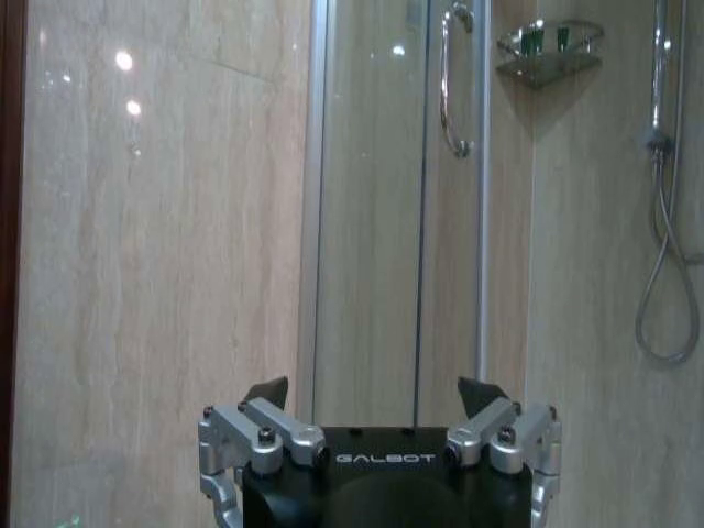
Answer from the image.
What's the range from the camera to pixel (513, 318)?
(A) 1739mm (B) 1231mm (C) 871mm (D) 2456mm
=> B
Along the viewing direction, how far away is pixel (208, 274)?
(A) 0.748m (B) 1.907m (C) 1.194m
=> A
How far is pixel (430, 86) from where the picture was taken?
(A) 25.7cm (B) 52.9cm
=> B
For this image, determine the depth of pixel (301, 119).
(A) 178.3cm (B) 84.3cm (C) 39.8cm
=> B
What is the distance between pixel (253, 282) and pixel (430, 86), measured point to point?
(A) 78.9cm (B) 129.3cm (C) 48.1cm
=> C
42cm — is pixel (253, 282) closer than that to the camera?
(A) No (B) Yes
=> A
